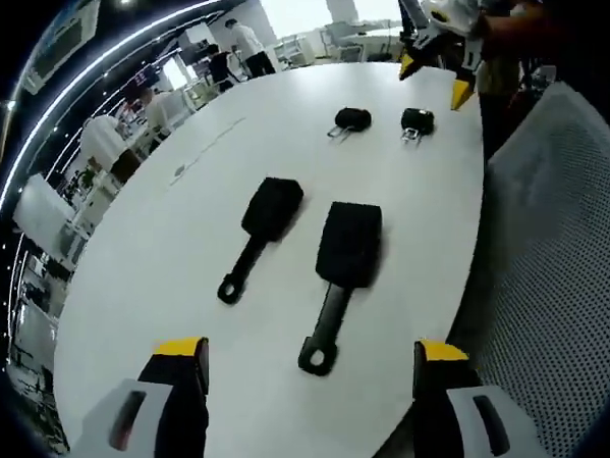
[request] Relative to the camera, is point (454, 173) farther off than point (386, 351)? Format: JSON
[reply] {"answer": true}
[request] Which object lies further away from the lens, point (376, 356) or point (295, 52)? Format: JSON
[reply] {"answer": "point (295, 52)"}
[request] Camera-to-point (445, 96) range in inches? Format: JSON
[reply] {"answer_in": 17}
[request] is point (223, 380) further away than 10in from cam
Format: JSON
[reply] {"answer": false}
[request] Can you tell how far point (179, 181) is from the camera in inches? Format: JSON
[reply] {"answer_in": 19}
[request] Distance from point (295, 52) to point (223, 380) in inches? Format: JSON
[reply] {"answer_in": 188}
